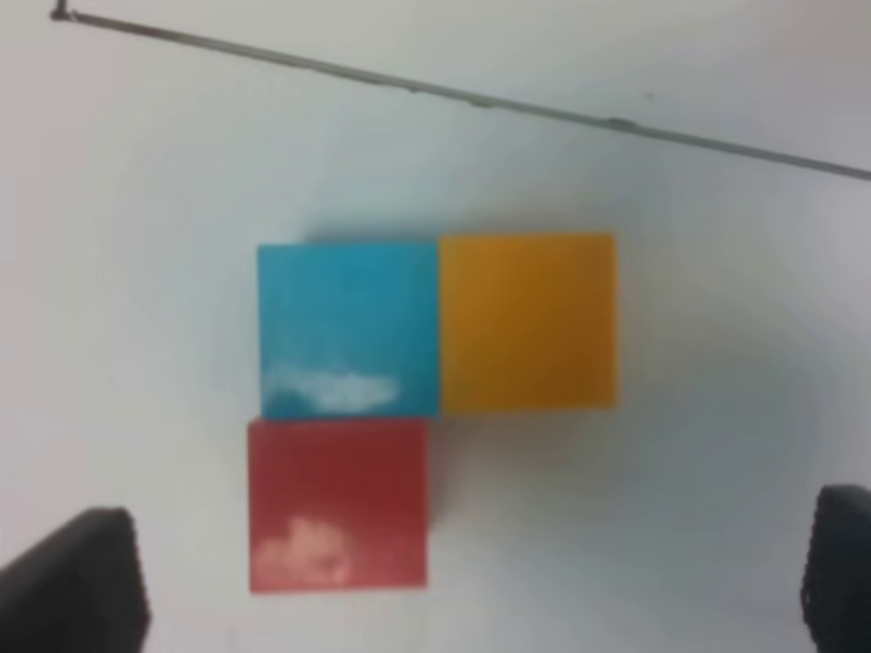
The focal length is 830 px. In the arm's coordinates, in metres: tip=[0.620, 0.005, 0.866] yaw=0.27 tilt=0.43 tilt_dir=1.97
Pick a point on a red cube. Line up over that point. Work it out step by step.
Red cube: pixel (338, 505)
Where the gripper would land: (457, 449)
Gap right in the picture ~ -0.026 m
Gap up in the picture ~ -0.006 m
Picture right, in the arm's axes = (cos(yaw), sin(yaw)) = (cos(0.27), sin(0.27)) = (0.964, 0.267)
Picture up, in the arm's axes = (-sin(yaw), cos(yaw)) = (-0.267, 0.964)
Move = gap right * picture right + gap up * picture up = -0.026 * (0.964, 0.267) + (-0.006) * (-0.267, 0.964) = (-0.023, -0.013) m
Target = tip + move = (0.620, 0.005) + (-0.023, -0.013) = (0.597, -0.008) m
Length of the move = sqrt((-0.023)**2 + (-0.013)**2) = 0.026 m
Lined up already (within 0.02 m)? 0.026 >= 0.02, so no
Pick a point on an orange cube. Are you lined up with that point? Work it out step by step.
Orange cube: pixel (530, 323)
Where the gripper would land: (457, 449)
Gap right in the picture ~ 0.015 m
Gap up in the picture ~ 0.033 m
Picture right, in the arm's axes = (cos(yaw), sin(yaw)) = (cos(0.27), sin(0.27)) = (0.964, 0.267)
Picture up, in the arm's axes = (-sin(yaw), cos(yaw)) = (-0.267, 0.964)
Move = gap right * picture right + gap up * picture up = 0.015 * (0.964, 0.267) + 0.033 * (-0.267, 0.964) = (0.006, 0.036) m
Target = tip + move = (0.620, 0.005) + (0.006, 0.036) = (0.626, 0.041) m
Length of the move = sqrt(0.006**2 + 0.036**2) = 0.036 m
Lined up (within 0.02 m)? 0.036 >= 0.02, so no
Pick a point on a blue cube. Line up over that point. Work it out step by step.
Blue cube: pixel (350, 331)
Where the gripper would land: (457, 449)
Gap right in the picture ~ -0.024 m
Gap up in the picture ~ 0.030 m
Picture right, in the arm's axes = (cos(yaw), sin(yaw)) = (cos(0.27), sin(0.27)) = (0.964, 0.267)
Picture up, in the arm's axes = (-sin(yaw), cos(yaw)) = (-0.267, 0.964)
Move = gap right * picture right + gap up * picture up = -0.024 * (0.964, 0.267) + 0.030 * (-0.267, 0.964) = (-0.031, 0.023) m
Target = tip + move = (0.620, 0.005) + (-0.031, 0.023) = (0.589, 0.028) m
Length of the move = sqrt((-0.031)**2 + 0.023**2) = 0.039 m
Lined up already (within 0.02 m)? 0.039 >= 0.02, so no
